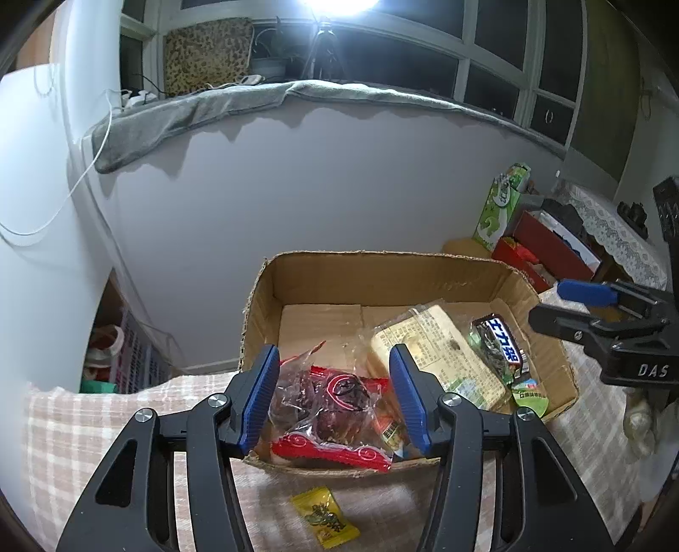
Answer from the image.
The spot at pixel 331,241 appears at a camera distance of 651 mm.
The estimated depth of the chocolate bar at 503,344 from the camera is 206 mm.
The vector from the spot at pixel 331,241 to the small green cup at 531,397 has a length of 558 mm.
Given the spot at pixel 302,445 and the small green cup at 531,397, the farther one from the lens is the small green cup at 531,397.
Relative to the camera, the cardboard box at 272,293 sits at a depth of 230 mm.
